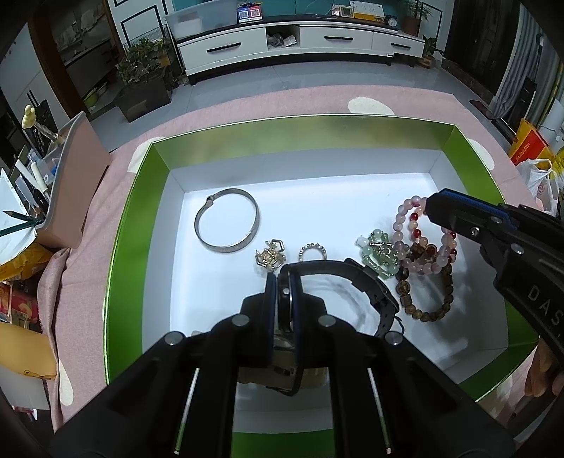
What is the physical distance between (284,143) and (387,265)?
12.6 cm

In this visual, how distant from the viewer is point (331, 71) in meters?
1.236

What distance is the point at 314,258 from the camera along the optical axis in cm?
16.6

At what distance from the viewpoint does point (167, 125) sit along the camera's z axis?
26.7cm

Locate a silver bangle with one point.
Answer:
(227, 226)

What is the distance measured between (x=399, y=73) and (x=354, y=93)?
5.515 ft

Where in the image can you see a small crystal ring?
(312, 251)

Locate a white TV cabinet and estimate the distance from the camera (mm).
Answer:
(300, 39), 1117 mm

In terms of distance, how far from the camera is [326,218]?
0.182m

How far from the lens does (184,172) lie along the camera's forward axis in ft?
0.581

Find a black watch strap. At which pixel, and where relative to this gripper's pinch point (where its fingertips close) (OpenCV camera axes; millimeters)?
(356, 278), offset (47, 0, -2)

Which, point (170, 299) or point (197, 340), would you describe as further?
point (170, 299)

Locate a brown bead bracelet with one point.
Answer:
(427, 307)

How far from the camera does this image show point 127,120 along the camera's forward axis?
1160 millimetres

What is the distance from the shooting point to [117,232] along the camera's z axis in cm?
10.6

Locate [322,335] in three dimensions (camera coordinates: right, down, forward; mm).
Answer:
(15, 43, 73)

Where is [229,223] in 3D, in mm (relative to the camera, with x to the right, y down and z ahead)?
(-45, 0, 185)

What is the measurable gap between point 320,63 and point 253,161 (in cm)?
166.9

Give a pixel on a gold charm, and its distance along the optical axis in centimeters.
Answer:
[270, 257], 15.2 centimeters

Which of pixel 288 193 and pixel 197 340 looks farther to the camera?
pixel 288 193

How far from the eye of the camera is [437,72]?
1.437 metres

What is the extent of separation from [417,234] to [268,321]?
151 mm
